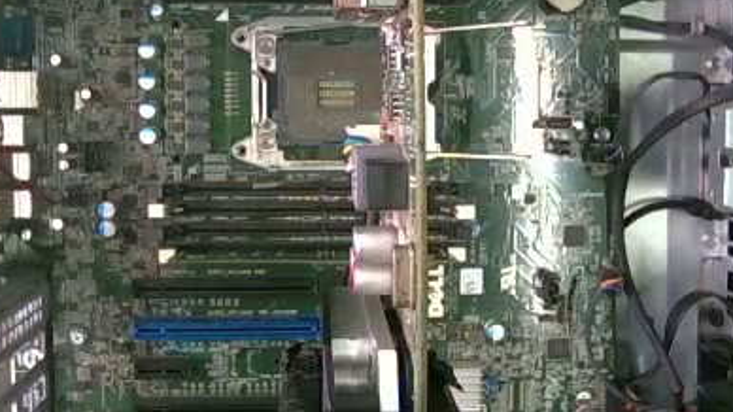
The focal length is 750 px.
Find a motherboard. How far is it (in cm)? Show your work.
Position in the image: (189, 91)
Endpoints: (12, 182), (607, 175)
Span in pixels = sqrt((607 - 12)^2 + (182 - 175)^2) = 595 px
Physical span ≈ 29.2 cm
Distance = focal length * physical span / span in pixels = 750 * 29.2 / 595 = 36.8 cm
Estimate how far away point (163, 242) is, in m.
0.367
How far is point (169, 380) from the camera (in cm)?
37.2
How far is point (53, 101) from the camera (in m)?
0.363
